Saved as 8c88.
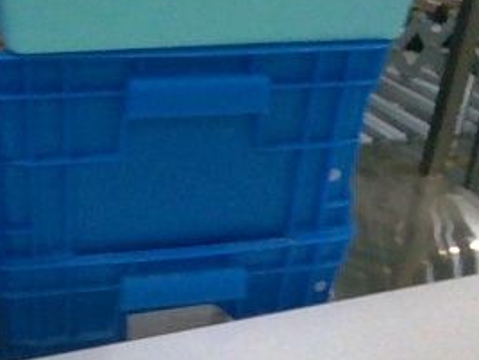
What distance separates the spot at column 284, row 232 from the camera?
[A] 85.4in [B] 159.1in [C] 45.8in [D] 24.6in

D

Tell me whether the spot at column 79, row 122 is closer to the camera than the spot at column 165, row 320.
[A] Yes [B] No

A

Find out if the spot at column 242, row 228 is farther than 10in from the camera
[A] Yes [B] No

A

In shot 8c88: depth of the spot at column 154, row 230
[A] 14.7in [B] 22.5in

B

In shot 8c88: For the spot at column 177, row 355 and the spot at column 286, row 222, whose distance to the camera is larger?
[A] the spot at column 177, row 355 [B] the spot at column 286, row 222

B

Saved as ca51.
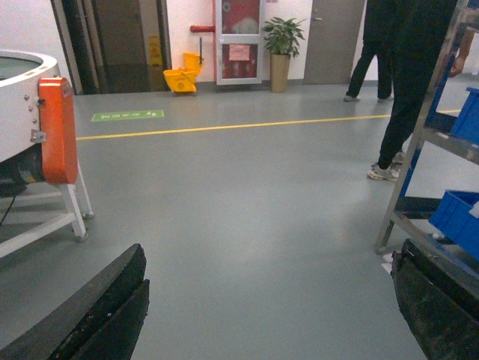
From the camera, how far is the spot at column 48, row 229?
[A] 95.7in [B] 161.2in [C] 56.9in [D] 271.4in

C

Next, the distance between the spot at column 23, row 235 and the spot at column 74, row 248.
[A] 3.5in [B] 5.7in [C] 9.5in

C

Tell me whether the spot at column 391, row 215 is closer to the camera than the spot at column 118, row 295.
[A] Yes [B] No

B

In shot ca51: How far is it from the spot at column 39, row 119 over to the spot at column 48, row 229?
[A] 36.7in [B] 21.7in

B

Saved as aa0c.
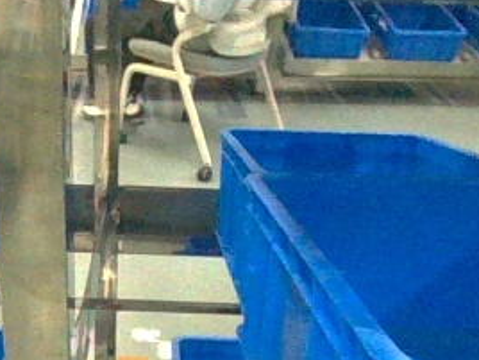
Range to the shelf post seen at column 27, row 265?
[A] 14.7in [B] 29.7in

A

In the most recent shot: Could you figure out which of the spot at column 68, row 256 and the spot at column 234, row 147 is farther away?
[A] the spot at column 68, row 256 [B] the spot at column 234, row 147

B

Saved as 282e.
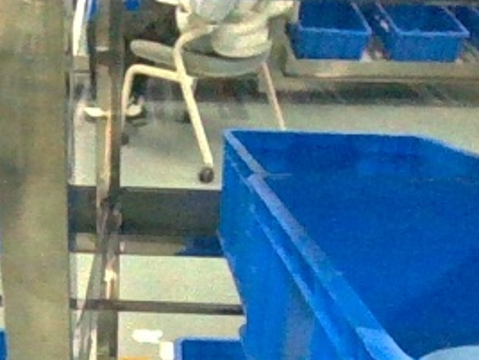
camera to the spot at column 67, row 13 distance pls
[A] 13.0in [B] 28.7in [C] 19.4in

A

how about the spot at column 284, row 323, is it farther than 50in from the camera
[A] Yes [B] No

B

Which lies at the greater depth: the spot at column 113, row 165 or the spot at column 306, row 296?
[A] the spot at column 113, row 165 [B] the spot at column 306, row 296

A

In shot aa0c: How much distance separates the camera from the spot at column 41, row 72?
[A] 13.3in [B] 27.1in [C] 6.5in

A

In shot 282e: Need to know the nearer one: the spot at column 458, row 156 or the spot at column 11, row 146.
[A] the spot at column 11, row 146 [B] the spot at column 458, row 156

A

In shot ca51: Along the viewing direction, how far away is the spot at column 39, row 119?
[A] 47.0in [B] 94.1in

A

